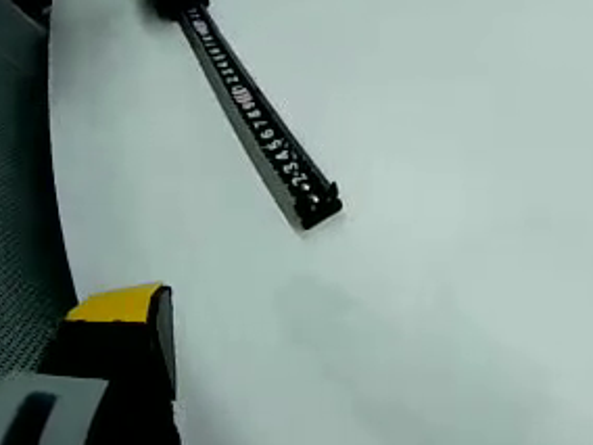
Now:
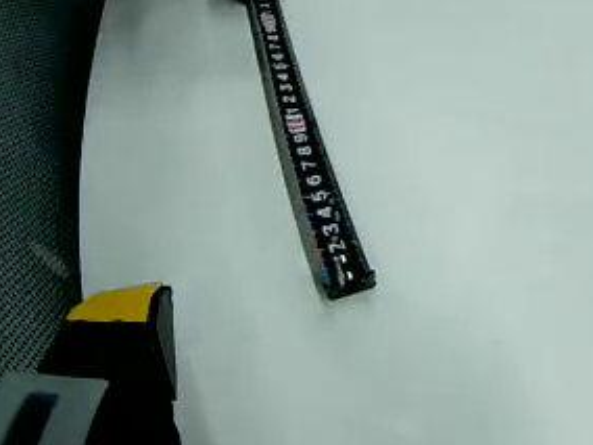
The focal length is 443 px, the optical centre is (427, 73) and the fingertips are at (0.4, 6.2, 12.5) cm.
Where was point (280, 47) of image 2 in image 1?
[217, 45]
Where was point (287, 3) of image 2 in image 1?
[214, 10]
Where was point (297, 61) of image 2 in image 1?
[234, 52]
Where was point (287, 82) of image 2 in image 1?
[232, 75]
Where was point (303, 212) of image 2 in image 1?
[279, 184]
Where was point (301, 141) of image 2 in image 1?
[261, 126]
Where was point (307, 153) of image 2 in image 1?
[270, 135]
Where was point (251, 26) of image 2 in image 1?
[186, 35]
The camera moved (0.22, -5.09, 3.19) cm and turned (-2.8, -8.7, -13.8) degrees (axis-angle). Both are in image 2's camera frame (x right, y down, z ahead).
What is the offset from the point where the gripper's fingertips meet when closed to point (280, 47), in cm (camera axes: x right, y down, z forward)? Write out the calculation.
In image 1: (217, 45)
Lens distortion: too large to triangulate
Depth by eye ≈ 28.7 cm
Right of the camera ≈ -9.9 cm
Down from the camera ≈ -1.8 cm
Offset = (right, down, depth) - fingertips = (-9.9, -1.8, 28.7) - (0.4, 6.2, 12.5) = (-10.3, -8.0, 16.2) cm
Between the fingers? no
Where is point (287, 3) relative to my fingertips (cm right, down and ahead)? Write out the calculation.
In image 1: (214, 10)
Lens distortion: too large to triangulate
Depth by eye ≈ 33.2 cm
Right of the camera ≈ -11.0 cm
Down from the camera ≈ -5.5 cm
Offset = (right, down, depth) - fingertips = (-11.0, -5.5, 33.2) - (0.4, 6.2, 12.5) = (-11.4, -11.7, 20.7) cm
Between the fingers? no
